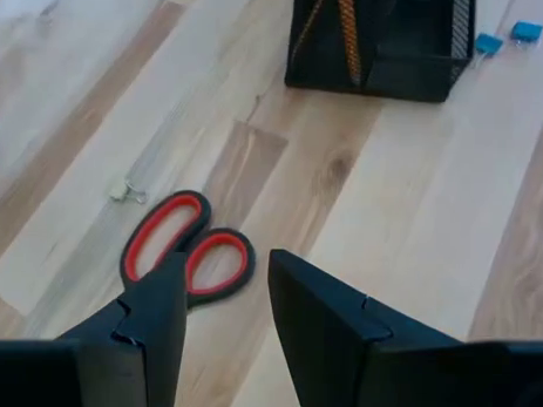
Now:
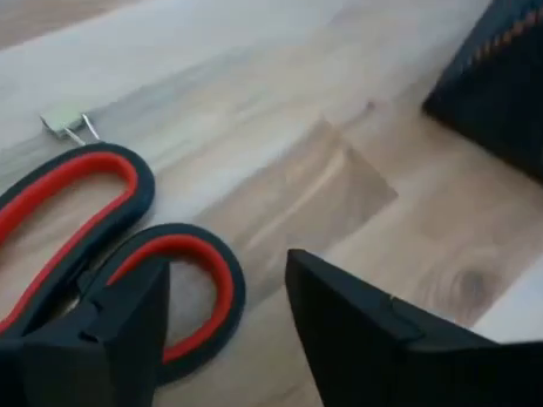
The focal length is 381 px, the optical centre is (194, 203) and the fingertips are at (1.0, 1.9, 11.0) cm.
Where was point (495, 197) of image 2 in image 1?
[337, 115]
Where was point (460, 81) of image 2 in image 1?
[297, 59]
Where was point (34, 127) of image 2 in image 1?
[104, 200]
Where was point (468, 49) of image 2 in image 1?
[295, 35]
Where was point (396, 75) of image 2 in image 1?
[266, 73]
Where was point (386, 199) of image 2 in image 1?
[282, 146]
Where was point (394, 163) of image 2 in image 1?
[280, 124]
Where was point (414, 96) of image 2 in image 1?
[279, 79]
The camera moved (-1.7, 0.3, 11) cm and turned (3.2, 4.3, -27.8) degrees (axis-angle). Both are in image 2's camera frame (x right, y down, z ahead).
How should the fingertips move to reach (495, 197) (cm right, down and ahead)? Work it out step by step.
Same point in image 1: (337, 115)
Lens distortion: small
Without the rotation = (337, 115) rotated by (-3.2, -4.3, 27.8) degrees = (324, 206)
Disparity in x = 324 - 495 = -171 px
Pixels from centre = 324 - 194 = 130 px
Depth = (focal length * move right - pixels from centre * move ahead) / disparity = (381 * (-1.7) - 130 * 11) / (-171) = (-647.7 - 1430) / (-171) = -2077.7 / (-171) = 12.2 cm
Right of the camera ~ 9.8 cm
Down from the camera ~ -0.2 cm
Offset = (right, down, depth) - fingertips = (9.8, -0.2, 12.2) - (1.0, 1.9, 11.0) = (8.8, -2.1, 1.2) cm
Between the fingers? no
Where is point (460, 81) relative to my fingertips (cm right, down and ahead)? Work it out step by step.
Same point in image 1: (297, 59)
Lens distortion: small
Without the rotation = (297, 59) rotated by (-3.2, -4.3, 27.8) degrees = (314, 140)
Disparity in x = 314 - 460 = -146 px
Pixels from centre = 314 - 194 = 120 px
Depth = (focal length * move right - pixels from centre * move ahead) / disparity = (381 * (-1.7) - 120 * 11) / (-146) = (-647.7 - 1320) / (-146) = -1967.7 / (-146) = 13.5 cm
Right of the camera = (x - centre x) * depth / focal length = (460 - 194) * 13.5 / 381 = 9.4 cm
Down from the camera = (y - centre y) * depth / focal length = (81 - 203) * 13.5 / 381 = -4.3 cm
Offset = (right, down, depth) - fingertips = (9.4, -4.3, 13.5) - (1.0, 1.9, 11.0) = (8.4, -6.2, 2.5) cm
Between the fingers? no
